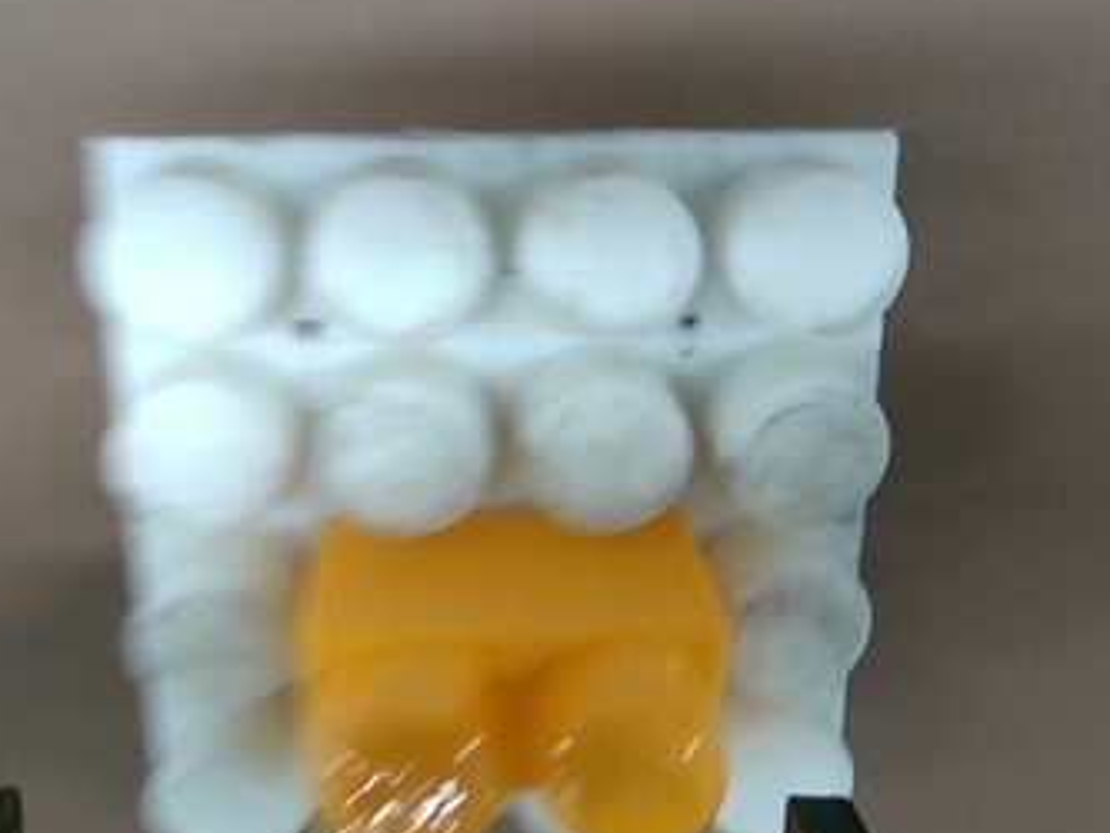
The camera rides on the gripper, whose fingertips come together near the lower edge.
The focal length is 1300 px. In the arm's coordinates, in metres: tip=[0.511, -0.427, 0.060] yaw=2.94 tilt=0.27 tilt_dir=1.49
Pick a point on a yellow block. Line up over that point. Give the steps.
Yellow block: at (501, 638)
Where the gripper would land: (411, 744)
Error right in the image ≈ 0.013 m
Error up in the image ≈ 0.008 m
Image right, in the arm's axes = (cos(yaw), sin(yaw)) = (cos(2.94), sin(2.94)) = (-0.980, 0.200)
Image up, in the arm's axes = (-sin(yaw), cos(yaw)) = (-0.200, -0.980)
Move = error right * image right + error up * image up = 0.013 * (-0.980, 0.200) + 0.008 * (-0.200, -0.980) = (-0.014, -0.005) m
Target = tip + move = (0.511, -0.427) + (-0.014, -0.005) = (0.497, -0.432) m
Distance to move = sqrt((-0.014)^2 + (-0.005)^2) = 0.015 m
Lined up already (within 0.02 m)? 0.015 < 0.02, so yes
